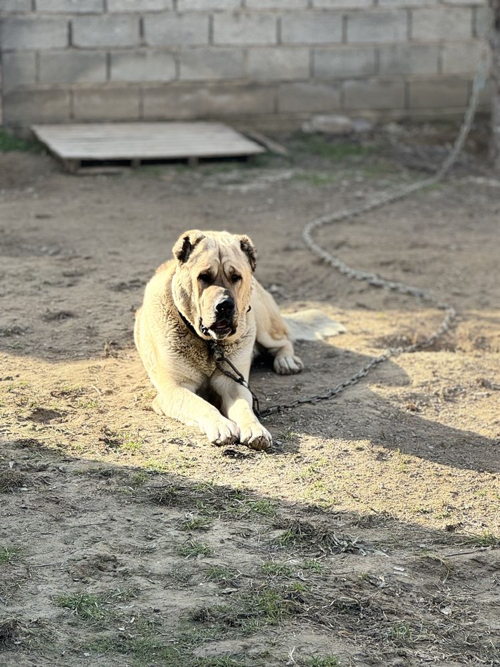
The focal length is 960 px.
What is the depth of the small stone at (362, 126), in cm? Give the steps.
Edge pixels: (353, 126), (374, 126)
Physical span ≈ 27.9 cm
Apparent span = 374 - 353 = 21 px
Depth = focal length × physical span / apparent span = 960 × 27.9 / 21 = 1275.4 cm
